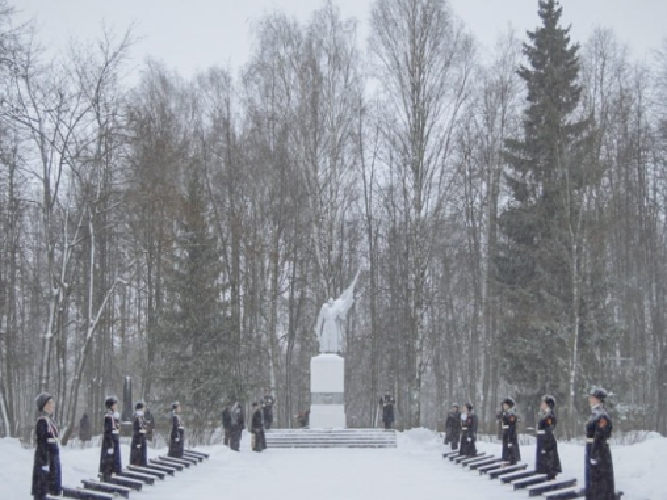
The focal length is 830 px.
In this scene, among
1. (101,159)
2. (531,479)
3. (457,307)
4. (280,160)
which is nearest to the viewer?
(531,479)

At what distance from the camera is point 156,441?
26.3 m

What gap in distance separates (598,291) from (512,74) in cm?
1047

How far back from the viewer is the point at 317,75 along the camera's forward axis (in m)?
31.8

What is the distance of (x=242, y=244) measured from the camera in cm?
3540

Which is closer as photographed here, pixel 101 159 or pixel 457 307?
pixel 101 159

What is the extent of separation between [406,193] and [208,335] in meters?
9.13

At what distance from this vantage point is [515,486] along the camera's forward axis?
1383cm

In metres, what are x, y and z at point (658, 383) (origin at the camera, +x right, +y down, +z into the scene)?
(10.85, 4.47, 27.77)

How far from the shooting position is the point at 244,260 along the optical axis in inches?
1349

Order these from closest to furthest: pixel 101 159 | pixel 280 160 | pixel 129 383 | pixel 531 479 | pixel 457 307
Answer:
pixel 531 479 < pixel 101 159 < pixel 129 383 < pixel 280 160 < pixel 457 307

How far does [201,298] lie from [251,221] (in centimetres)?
554

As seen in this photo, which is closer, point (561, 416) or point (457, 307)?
point (561, 416)

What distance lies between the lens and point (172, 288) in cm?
2991

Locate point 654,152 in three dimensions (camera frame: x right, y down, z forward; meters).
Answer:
(12.28, -3.72, 31.81)

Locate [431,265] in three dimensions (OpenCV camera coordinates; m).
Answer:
(4.92, 0.79, 41.76)

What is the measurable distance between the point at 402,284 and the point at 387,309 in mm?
2375

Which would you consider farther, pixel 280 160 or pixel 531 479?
pixel 280 160

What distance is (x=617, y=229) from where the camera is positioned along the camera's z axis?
32651 millimetres

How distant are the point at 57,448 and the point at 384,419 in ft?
63.3

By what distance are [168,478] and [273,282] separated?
1654 centimetres

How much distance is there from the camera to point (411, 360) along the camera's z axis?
32.9 meters

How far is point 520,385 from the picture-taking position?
90.7 feet
